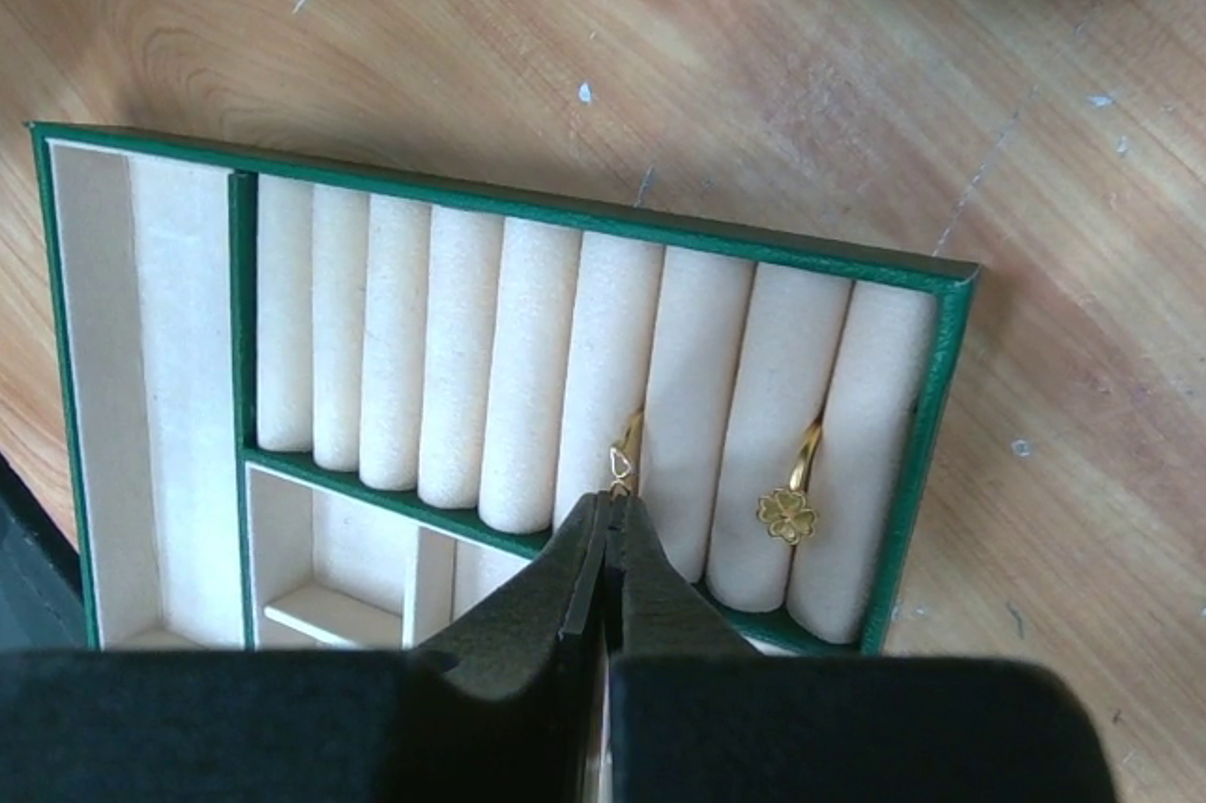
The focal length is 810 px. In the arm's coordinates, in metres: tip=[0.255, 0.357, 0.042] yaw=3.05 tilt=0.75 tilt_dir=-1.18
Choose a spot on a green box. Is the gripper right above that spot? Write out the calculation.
Green box: pixel (847, 261)
Spot straight below the gripper: (660, 481)
Error right in the picture ≈ 0.041 m
Error up in the picture ≈ 0.047 m
Picture right, in the arm's axes = (cos(yaw), sin(yaw)) = (cos(3.05), sin(3.05)) = (-0.996, 0.091)
Picture up, in the arm's axes = (-sin(yaw), cos(yaw)) = (-0.091, -0.996)
Move = error right × picture right + error up × picture up = 0.041 × (-0.996, 0.091) + 0.047 × (-0.091, -0.996) = (-0.045, -0.043) m
Target = tip + move = (0.255, 0.357) + (-0.045, -0.043) = (0.210, 0.314) m
Length of the move = √((-0.045)² + (-0.043)²) = 0.062 m
Lined up (within 0.02 m)? 0.062 ≥ 0.02, so no
